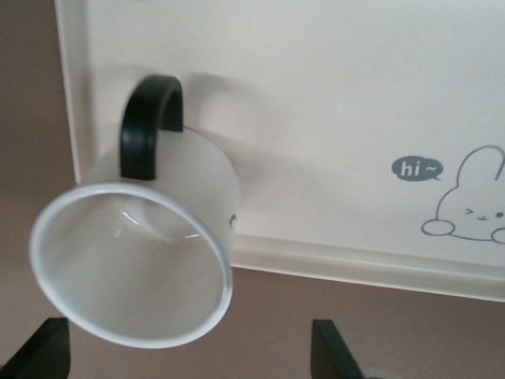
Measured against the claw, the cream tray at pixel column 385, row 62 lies right.
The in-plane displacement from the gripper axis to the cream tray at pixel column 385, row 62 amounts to 9.6cm right and 11.9cm up.
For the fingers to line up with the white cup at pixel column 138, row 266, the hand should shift 3.5cm left.
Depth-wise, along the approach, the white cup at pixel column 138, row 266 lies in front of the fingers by 7.9cm.
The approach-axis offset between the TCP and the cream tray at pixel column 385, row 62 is 5.7cm.
